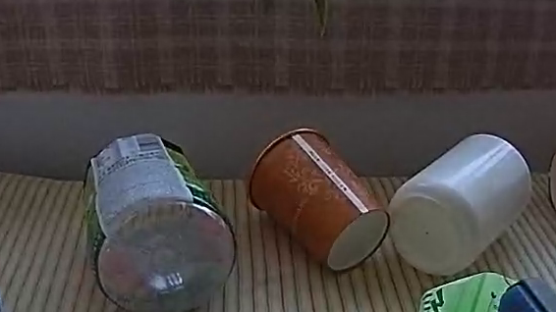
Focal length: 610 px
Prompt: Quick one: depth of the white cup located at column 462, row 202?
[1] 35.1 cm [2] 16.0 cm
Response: 1

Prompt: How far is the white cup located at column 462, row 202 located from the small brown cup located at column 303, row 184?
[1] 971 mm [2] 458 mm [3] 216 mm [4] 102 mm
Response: 4

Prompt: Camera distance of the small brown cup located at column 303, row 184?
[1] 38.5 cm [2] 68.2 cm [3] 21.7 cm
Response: 1

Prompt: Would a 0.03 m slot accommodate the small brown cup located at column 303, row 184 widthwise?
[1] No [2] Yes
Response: 1

